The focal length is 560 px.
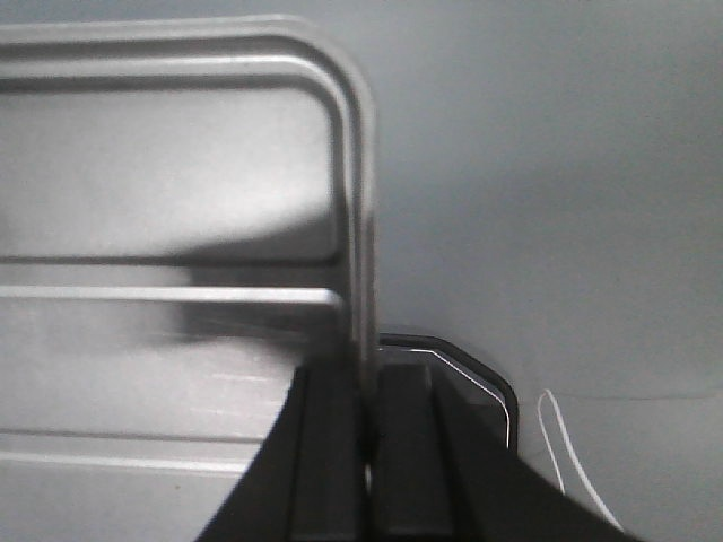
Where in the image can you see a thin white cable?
[573,459]

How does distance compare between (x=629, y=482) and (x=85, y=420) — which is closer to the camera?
(x=85, y=420)

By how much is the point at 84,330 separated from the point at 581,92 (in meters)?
0.92

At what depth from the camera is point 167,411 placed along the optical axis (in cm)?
15.1

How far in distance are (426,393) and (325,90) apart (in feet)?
0.22

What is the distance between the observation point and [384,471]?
0.283 feet

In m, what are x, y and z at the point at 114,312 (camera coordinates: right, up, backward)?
(-0.063, -0.015, -0.144)

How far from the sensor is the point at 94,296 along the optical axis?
143 millimetres

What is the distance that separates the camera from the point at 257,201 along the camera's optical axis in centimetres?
13.3

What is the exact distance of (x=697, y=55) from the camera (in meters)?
1.17

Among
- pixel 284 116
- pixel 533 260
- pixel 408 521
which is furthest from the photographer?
pixel 533 260

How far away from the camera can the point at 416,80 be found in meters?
0.96

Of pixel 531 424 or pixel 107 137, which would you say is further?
pixel 531 424

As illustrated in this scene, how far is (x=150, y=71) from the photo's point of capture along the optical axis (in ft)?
0.41

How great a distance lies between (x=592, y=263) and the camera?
2.996 ft

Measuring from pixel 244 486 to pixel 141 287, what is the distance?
0.255 ft

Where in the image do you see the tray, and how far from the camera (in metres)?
(171, 169), 0.133 metres

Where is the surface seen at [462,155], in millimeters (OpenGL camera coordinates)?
(174, 166, -948)

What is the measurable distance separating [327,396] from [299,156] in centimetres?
5.6
